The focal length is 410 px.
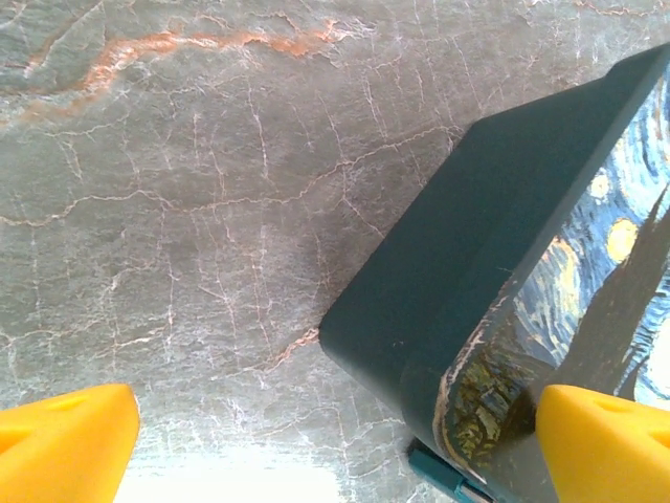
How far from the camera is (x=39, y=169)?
0.116m

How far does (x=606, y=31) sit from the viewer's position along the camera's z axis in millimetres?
205

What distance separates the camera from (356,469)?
0.528 feet

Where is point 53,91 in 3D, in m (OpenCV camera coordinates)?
(-0.079, -0.046, 0.117)

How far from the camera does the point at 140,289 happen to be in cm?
12.8

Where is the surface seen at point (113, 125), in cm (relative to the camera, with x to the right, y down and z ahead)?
(-6.5, -3.8, 12.3)

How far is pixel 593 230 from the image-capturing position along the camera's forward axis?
97 millimetres

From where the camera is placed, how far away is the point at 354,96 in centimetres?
15.3

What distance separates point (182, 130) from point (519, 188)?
0.343 ft

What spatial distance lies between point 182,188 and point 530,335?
107 millimetres

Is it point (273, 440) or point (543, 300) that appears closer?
point (543, 300)

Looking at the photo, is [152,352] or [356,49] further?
[356,49]

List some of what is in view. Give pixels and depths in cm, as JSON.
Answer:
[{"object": "padlock", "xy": [434, 474], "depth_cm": 16.4}]

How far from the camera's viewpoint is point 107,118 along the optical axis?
12.2 centimetres

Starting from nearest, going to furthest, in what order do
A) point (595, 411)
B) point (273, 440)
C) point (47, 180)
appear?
1. point (595, 411)
2. point (47, 180)
3. point (273, 440)

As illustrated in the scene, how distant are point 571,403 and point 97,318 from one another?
0.413 feet

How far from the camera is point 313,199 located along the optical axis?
149mm

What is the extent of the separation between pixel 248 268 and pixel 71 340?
0.186 feet
